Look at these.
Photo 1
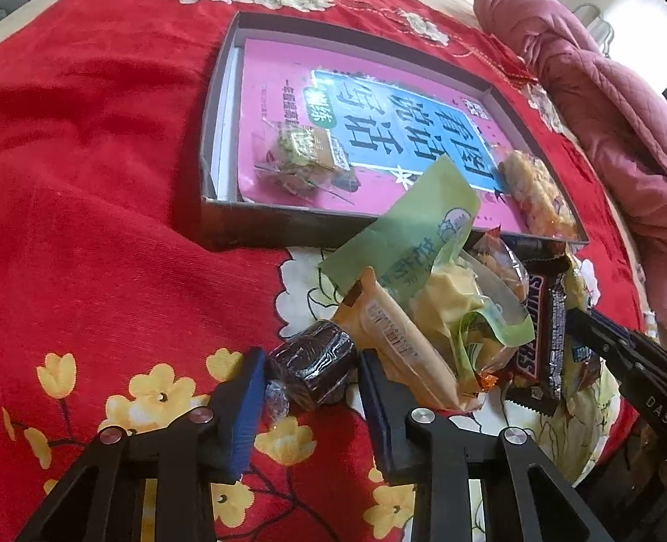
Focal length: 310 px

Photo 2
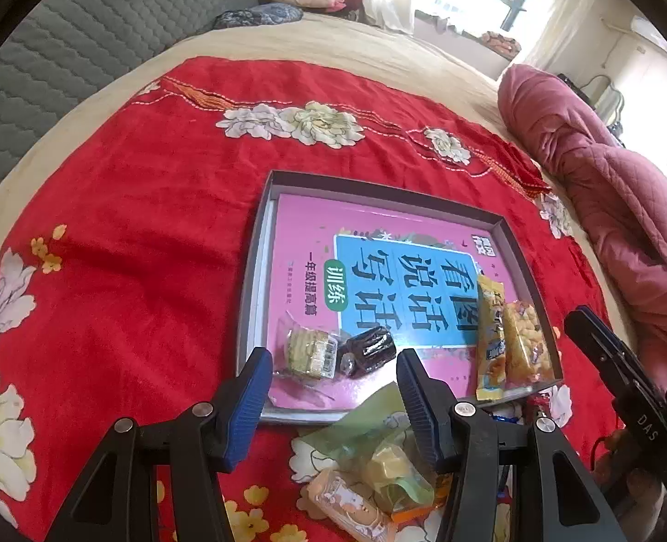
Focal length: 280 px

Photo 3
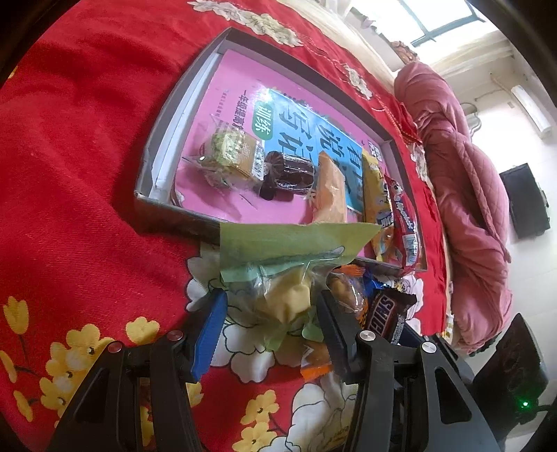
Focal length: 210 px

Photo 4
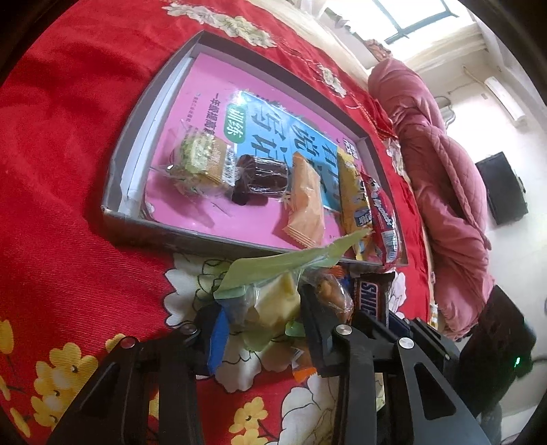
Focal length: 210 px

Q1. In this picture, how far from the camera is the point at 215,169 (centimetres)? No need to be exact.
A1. 10

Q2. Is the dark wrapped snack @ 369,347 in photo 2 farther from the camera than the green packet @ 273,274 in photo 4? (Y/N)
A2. Y.

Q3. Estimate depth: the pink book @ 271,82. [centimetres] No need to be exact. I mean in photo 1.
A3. 19

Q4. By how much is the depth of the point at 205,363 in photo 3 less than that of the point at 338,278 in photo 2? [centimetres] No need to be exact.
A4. 17

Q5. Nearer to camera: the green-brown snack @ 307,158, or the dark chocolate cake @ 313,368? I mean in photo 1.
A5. dark chocolate cake

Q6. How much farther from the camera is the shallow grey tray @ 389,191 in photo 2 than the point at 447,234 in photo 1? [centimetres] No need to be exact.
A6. 16

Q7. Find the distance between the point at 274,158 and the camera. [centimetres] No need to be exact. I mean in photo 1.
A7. 13

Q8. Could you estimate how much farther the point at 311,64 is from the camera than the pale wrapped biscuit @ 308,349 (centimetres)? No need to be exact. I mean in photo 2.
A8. 30

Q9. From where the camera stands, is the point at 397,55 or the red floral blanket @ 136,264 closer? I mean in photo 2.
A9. red floral blanket @ 136,264

